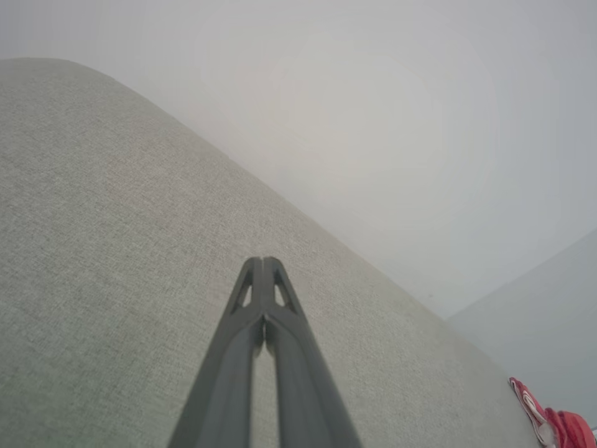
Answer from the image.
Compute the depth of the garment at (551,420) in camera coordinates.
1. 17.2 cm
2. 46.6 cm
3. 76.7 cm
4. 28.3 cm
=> 2
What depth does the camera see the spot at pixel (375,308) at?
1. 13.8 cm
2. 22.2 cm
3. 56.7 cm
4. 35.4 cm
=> 4
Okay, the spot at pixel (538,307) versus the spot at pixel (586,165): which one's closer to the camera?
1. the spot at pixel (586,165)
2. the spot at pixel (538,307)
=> 1
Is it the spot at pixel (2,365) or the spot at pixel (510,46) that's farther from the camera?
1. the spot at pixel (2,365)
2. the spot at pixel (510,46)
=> 2
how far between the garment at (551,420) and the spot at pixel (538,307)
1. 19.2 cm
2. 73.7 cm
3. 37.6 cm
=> 3
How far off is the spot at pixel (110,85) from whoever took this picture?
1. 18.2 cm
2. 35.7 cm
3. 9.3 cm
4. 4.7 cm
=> 2
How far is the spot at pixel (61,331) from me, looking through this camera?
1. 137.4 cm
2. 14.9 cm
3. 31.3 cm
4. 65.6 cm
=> 2
